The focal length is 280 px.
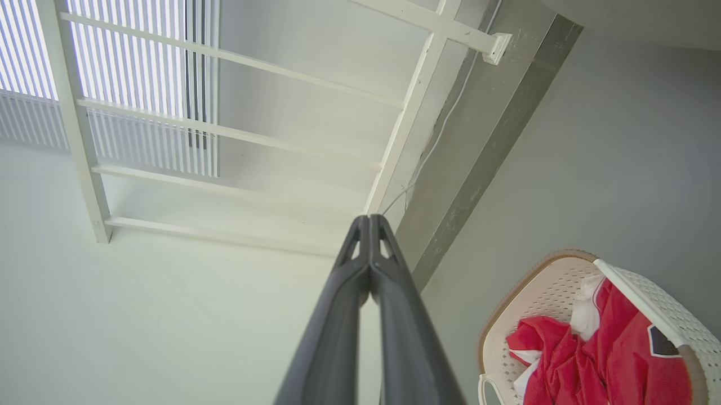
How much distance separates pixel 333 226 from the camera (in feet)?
3.58

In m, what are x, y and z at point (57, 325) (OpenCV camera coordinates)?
(-0.937, 0.388, 0.790)

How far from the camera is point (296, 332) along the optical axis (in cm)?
99.1

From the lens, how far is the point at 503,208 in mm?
665

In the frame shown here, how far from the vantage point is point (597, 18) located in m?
0.31

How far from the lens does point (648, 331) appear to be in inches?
10.81

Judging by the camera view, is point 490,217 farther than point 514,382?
Yes

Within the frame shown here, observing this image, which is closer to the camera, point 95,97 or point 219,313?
point 95,97

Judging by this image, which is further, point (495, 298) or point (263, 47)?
point (263, 47)

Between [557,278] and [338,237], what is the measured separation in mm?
784

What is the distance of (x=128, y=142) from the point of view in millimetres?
832

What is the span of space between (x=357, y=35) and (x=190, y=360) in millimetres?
1177

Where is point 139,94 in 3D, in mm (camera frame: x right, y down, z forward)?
(-594, -288, 722)

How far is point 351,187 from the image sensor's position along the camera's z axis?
1.11m

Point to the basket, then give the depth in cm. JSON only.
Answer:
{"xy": [541, 292], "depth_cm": 42.9}

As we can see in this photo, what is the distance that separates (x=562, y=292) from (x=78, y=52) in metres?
1.14

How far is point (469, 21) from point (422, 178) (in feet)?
1.64

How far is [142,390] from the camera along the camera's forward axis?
0.82 metres
